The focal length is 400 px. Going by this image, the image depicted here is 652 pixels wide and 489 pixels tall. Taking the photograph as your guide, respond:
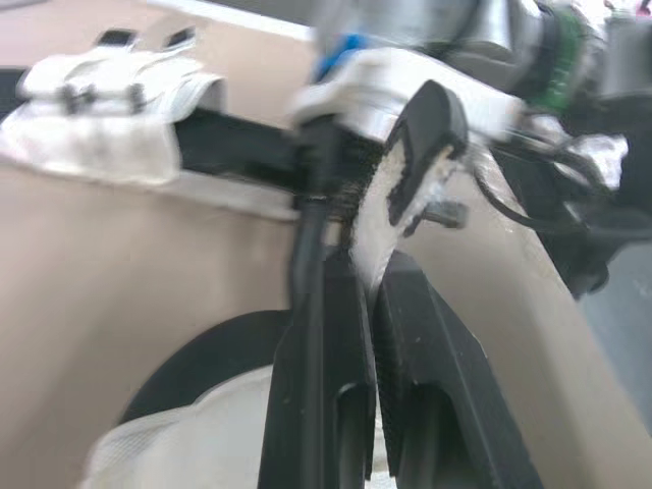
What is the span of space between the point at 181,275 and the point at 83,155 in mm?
103

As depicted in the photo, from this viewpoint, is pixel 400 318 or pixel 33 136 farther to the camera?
pixel 33 136

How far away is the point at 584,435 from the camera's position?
20.8 centimetres

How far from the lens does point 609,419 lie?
219mm

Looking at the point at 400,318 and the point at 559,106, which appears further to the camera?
the point at 559,106

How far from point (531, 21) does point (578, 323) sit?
0.195 metres

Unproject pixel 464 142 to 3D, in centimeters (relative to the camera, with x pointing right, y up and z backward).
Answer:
(2.0, 1.5, -5.9)

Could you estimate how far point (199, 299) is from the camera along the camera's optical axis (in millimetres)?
218

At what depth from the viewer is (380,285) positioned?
70mm

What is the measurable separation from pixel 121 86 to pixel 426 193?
238 mm

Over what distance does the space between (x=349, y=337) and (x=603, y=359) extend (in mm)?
263

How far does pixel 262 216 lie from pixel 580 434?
0.725ft

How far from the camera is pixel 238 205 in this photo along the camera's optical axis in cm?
26.3

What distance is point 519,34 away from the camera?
0.226 m

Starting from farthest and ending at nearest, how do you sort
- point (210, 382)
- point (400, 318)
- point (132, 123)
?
point (132, 123) > point (210, 382) > point (400, 318)

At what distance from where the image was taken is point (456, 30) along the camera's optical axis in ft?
0.688

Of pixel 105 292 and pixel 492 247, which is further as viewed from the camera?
pixel 492 247

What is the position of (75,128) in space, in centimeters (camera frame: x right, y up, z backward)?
(-15.3, 6.9, -23.9)

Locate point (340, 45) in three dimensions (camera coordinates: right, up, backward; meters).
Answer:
(0.006, 0.097, -0.197)

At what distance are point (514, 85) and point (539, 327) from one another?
15.7 centimetres

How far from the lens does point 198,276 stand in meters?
0.230

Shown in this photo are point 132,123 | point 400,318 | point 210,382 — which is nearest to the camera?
point 400,318

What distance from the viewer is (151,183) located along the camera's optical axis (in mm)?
259
